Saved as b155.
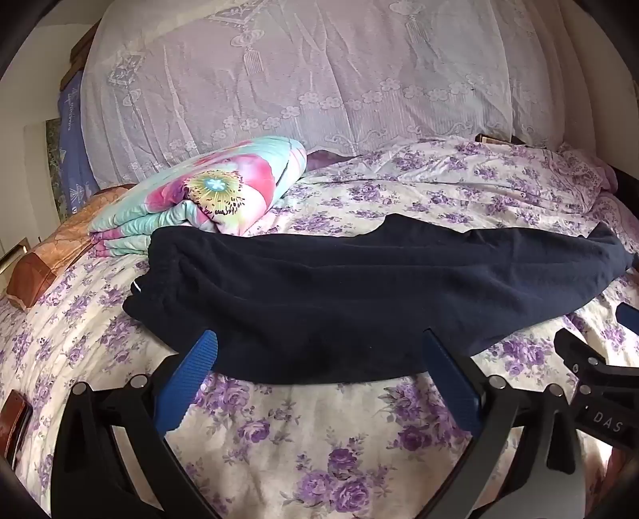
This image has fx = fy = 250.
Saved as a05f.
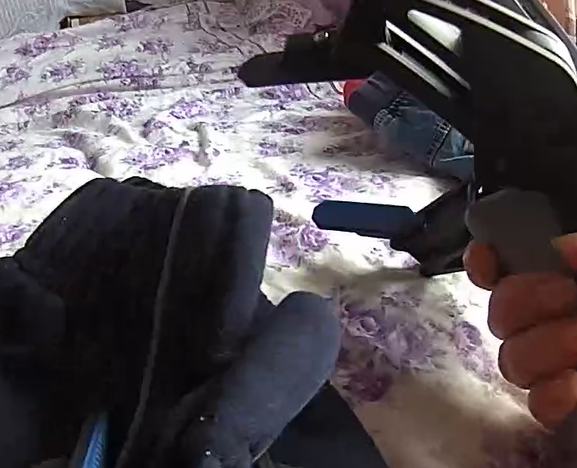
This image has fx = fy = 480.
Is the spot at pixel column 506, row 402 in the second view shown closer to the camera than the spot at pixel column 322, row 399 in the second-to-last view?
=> No
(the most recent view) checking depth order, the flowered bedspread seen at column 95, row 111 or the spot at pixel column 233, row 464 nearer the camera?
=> spot at pixel column 233, row 464
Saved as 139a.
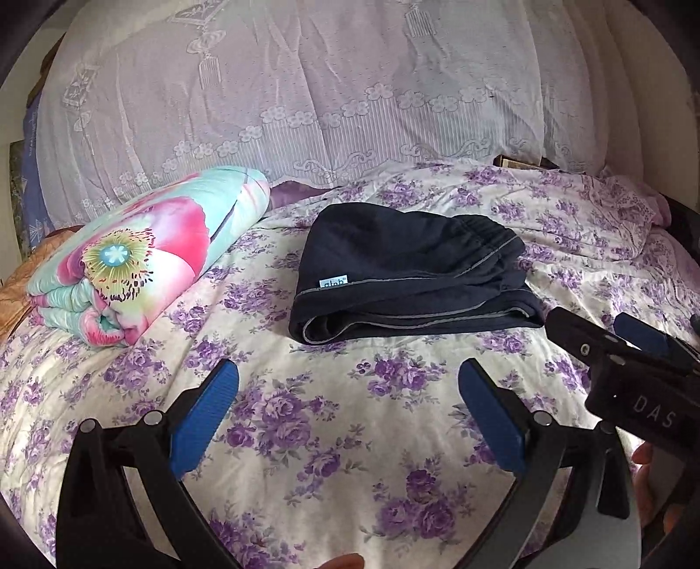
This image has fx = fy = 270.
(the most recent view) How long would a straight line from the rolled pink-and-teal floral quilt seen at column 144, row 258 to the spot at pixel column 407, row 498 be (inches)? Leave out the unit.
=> 12.0
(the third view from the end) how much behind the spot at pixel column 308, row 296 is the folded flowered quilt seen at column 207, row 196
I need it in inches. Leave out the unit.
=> 3.1
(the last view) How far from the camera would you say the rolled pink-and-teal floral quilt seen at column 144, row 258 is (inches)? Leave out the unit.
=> 8.6
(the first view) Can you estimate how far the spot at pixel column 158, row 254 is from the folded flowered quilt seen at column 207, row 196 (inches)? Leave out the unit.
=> 3.9
